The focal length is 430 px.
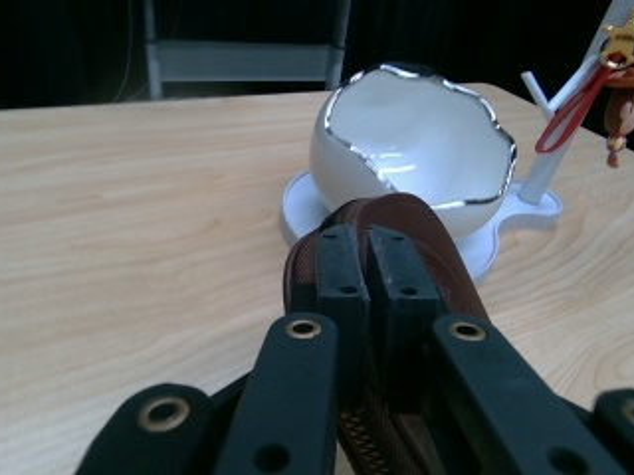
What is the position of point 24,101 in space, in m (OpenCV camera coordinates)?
(-1.037, -0.482, 1.514)

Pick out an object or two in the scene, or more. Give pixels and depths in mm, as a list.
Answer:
- white eggshell-shaped bowl (413, 133): 341 mm

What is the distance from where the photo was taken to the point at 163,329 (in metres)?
0.240

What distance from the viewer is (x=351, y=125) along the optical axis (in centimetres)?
32.2

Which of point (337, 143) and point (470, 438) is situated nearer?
point (470, 438)

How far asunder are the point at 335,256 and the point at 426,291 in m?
0.023

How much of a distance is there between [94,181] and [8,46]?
1466mm

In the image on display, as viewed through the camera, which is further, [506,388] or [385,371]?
[385,371]

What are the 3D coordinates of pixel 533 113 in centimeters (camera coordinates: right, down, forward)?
(31.7, -18.1, 62.6)

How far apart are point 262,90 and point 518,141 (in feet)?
5.444

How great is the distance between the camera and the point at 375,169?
0.241 meters

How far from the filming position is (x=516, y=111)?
0.625m

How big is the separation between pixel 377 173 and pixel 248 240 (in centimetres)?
11.5

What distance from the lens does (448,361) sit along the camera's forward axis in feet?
0.213

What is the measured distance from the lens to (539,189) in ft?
1.222

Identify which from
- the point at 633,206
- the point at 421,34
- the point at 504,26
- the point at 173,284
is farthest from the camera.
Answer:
the point at 421,34

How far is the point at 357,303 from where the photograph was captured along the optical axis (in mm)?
79

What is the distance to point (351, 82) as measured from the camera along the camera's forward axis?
0.287m
